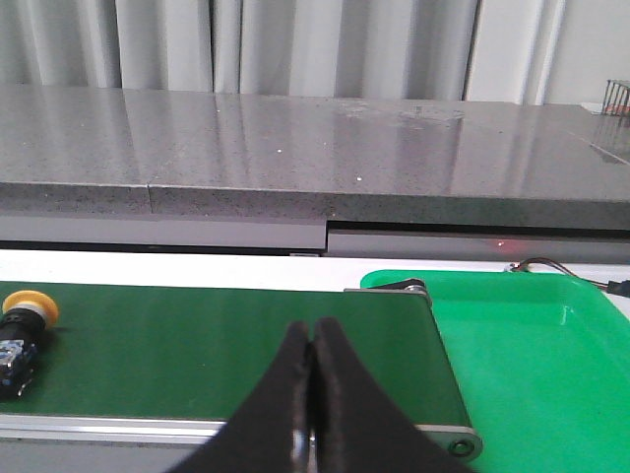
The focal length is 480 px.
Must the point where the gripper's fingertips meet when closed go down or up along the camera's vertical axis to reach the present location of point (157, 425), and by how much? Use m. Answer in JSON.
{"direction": "down", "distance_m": 0.094}

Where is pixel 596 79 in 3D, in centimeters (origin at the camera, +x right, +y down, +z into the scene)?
(66.4, -34.0, 114.2)

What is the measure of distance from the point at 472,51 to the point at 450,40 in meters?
0.059

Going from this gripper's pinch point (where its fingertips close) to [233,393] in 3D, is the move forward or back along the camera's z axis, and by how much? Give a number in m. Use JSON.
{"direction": "forward", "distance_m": 0.211}

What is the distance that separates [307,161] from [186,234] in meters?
0.203

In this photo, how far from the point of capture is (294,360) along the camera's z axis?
0.091 m

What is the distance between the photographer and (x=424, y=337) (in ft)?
1.266

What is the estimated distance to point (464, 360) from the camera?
46.2 cm

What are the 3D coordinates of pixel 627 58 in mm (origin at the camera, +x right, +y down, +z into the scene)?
(727, -383, 1124)

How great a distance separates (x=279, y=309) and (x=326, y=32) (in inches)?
33.42

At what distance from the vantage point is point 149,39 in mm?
1127

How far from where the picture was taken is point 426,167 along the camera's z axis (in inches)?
27.48

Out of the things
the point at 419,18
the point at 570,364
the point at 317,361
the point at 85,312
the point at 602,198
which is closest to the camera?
the point at 317,361

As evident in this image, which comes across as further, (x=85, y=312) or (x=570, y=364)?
(x=570, y=364)

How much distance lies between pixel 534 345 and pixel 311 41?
0.860m

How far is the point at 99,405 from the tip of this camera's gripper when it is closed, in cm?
25.8

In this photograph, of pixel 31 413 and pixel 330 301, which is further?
pixel 330 301

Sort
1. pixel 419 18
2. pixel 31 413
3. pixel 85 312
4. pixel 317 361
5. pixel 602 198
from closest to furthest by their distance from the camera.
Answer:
pixel 317 361 < pixel 31 413 < pixel 85 312 < pixel 602 198 < pixel 419 18

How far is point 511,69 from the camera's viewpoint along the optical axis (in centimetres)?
113.5

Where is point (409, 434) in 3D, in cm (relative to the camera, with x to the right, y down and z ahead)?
(1.4, 2.9, 6.8)

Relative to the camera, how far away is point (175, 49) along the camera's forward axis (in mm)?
1115

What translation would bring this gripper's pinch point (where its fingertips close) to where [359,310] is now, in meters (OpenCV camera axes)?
(0.038, 0.042, 0.299)

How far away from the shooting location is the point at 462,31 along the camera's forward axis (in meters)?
1.107

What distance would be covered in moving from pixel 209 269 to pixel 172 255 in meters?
0.062

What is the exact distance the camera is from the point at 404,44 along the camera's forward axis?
1.104 meters

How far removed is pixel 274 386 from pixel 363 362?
291 mm
